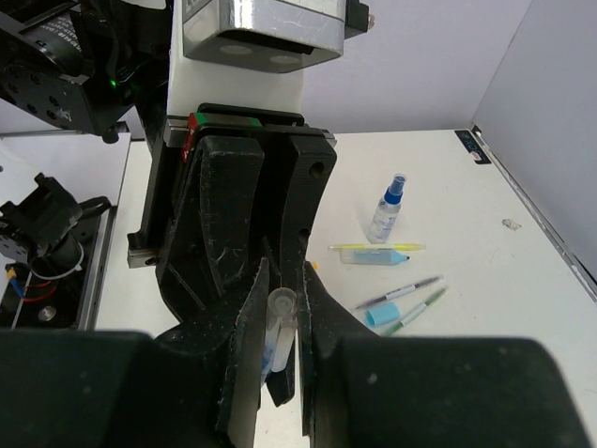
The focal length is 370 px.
[request] the depth at the surface at 451,209 in inches? Leave out the unit.
[reply] 23.4
[request] What distance is the surface at 129,23 from the camera at in inches? Leave out the unit.
[reply] 6.8
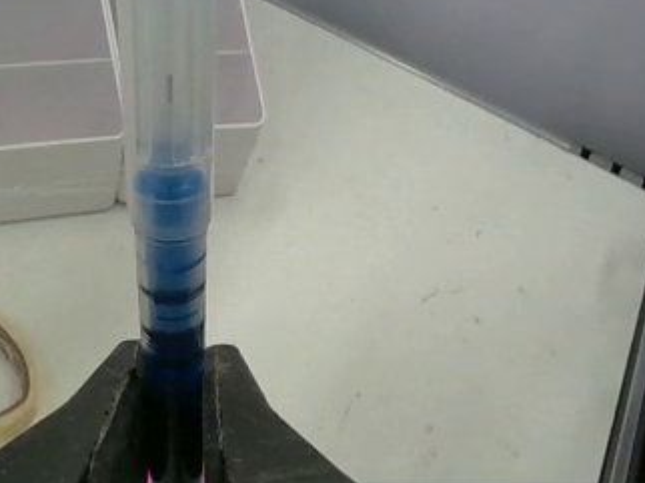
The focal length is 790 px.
[request] the depth at the surface at 321,325 in inches? Leave out the unit.
[reply] 20.6
[request] What distance is the surface at 609,383 from the camera at in inches? Leave out the unit.
[reply] 22.3
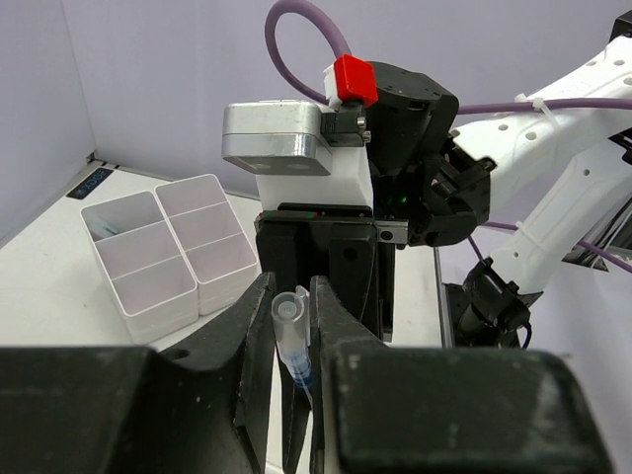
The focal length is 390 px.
[request] the depth at the surface at 24,193 in inches? Leave out the unit.
[reply] 26.5
[request] What distance is the surface at 377,23 from the camera at in inches? Leave out the unit.
[reply] 23.5
